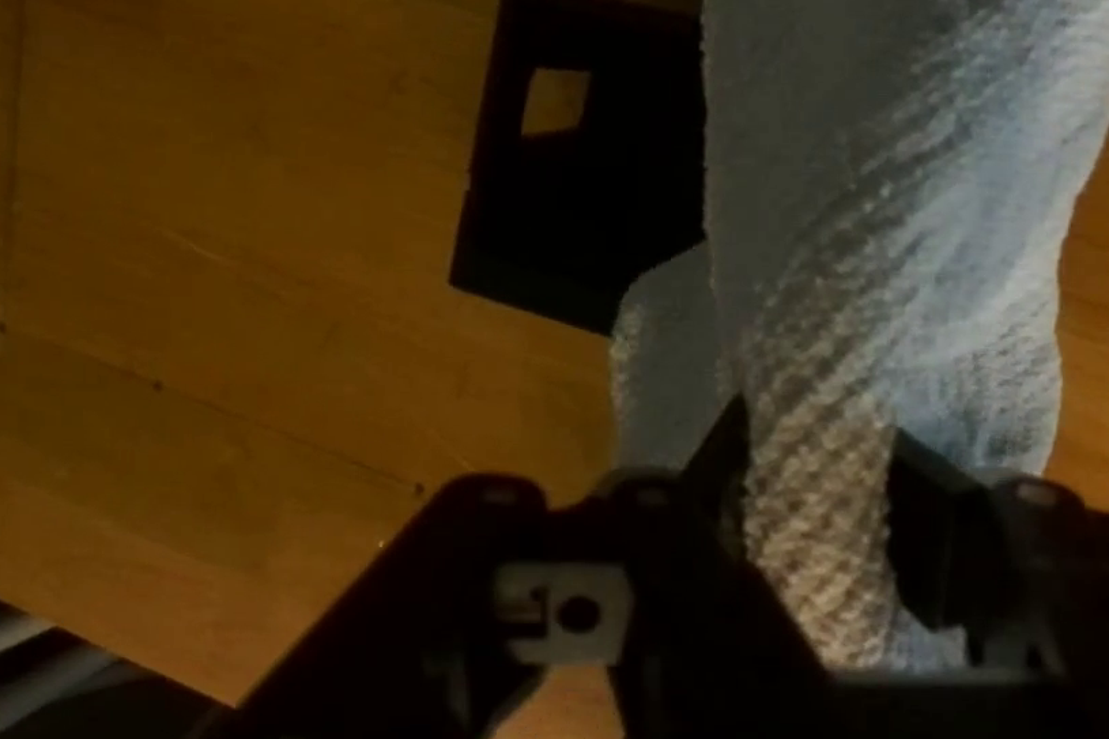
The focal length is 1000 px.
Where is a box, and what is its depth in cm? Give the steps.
Location: (516, 287)
Endpoints: (562, 323), (621, 0)
Span in the image = √((621 - 562)² + (323 - 0)²) = 328 px
Physical span ≈ 12.5 cm
Distance = focal length · physical span / span in the image = 1000 · 12.5 / 328 = 38.1 cm
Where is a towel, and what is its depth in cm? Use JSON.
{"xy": [904, 131], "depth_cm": 14.6}
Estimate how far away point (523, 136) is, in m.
0.39
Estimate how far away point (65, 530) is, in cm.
49.9
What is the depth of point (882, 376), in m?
0.15
